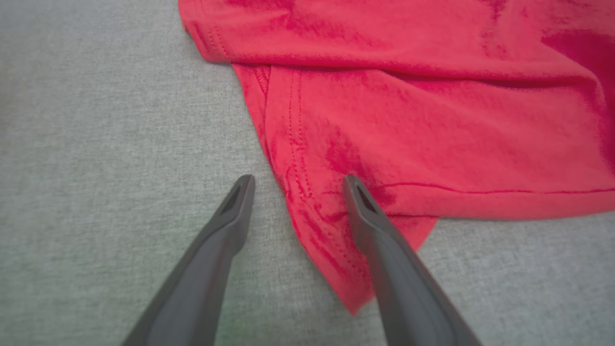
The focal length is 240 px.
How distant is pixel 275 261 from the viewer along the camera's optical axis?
95mm

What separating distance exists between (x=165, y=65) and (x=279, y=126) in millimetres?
86

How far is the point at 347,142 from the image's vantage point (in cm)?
11.1

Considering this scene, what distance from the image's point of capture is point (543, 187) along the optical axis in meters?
0.108

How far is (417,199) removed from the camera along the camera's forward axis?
0.101m

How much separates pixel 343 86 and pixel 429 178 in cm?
6.6

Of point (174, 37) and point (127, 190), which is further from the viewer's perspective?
point (174, 37)

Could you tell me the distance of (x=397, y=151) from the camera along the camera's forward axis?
112 millimetres

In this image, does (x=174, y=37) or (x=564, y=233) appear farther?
(x=174, y=37)

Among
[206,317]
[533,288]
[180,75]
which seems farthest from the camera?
[180,75]

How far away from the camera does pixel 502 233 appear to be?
10.4 cm

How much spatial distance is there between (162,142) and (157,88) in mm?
38

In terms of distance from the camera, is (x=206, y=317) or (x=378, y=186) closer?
(x=206, y=317)

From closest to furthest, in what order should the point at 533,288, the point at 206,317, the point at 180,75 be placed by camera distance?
the point at 206,317 < the point at 533,288 < the point at 180,75

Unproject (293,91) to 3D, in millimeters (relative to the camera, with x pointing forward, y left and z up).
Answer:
(127, 7, 41)

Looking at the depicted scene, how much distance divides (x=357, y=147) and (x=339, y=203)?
27 millimetres

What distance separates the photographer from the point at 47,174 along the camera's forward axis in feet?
0.349

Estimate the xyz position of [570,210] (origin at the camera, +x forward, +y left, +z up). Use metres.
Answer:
(0.106, -0.126, -0.021)

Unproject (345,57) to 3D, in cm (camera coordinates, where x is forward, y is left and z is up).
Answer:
(13.2, -2.2, 6.2)

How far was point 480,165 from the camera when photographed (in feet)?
0.363

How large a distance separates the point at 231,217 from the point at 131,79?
116 millimetres

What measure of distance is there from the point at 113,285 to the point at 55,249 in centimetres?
3.2

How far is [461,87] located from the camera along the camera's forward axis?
0.437 feet
